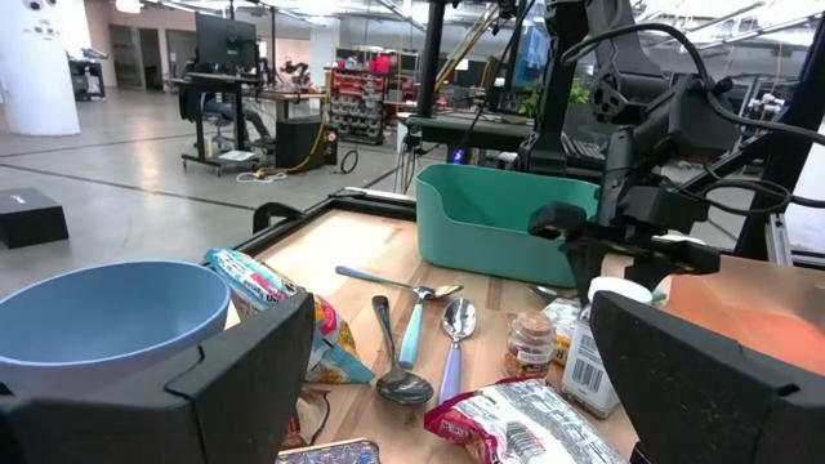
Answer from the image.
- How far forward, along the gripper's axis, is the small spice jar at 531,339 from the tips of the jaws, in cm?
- I'd say 21.1 centimeters.
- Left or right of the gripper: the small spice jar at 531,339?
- Confirmed: right.
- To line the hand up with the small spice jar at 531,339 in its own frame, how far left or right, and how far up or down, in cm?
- Go 8.8 centimeters to the right and 15.1 centimeters down.
